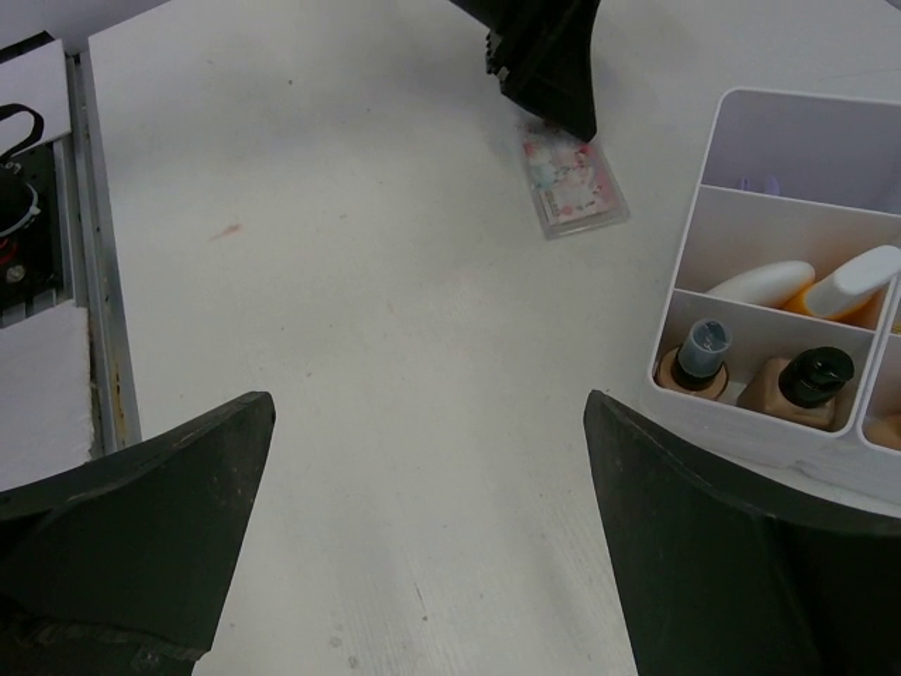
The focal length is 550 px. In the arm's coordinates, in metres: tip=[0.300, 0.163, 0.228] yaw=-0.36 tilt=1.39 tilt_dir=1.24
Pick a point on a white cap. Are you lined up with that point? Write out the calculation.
White cap: pixel (870, 271)
Going straight down, the gripper lands at: (493, 540)
Gap right in the picture ≈ 0.179 m
Gap up in the picture ≈ 0.087 m
Picture right, in the arm's axes = (cos(yaw), sin(yaw)) = (cos(-0.36), sin(-0.36)) = (0.936, -0.352)
Picture up, in the arm's axes = (-sin(yaw), cos(yaw)) = (0.352, 0.936)
Move = gap right · picture right + gap up · picture up = 0.179 · (0.936, -0.352) + 0.087 · (0.352, 0.936) = (0.198, 0.018) m
Target = tip + move = (0.300, 0.163) + (0.198, 0.018) = (0.498, 0.181) m
Distance to move = √(0.198² + 0.018²) = 0.199 m
Lined up (within 0.02 m)? 0.199 ≥ 0.02, so no
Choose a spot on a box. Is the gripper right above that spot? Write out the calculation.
Box: pixel (831, 151)
Going straight down, the gripper lands at: (493, 540)
Gap right in the picture ≈ 0.190 m
Gap up in the picture ≈ 0.167 m
Picture right, in the arm's axes = (cos(yaw), sin(yaw)) = (cos(-0.36), sin(-0.36)) = (0.936, -0.352)
Picture up, in the arm's axes = (-sin(yaw), cos(yaw)) = (0.352, 0.936)
Move = gap right · picture right + gap up · picture up = 0.190 · (0.936, -0.352) + 0.167 · (0.352, 0.936) = (0.237, 0.089) m
Target = tip + move = (0.300, 0.163) + (0.237, 0.089) = (0.537, 0.252) m
Distance to move = √(0.237² + 0.089²) = 0.253 m
Lined up (within 0.02 m)? 0.253 ≥ 0.02, so no
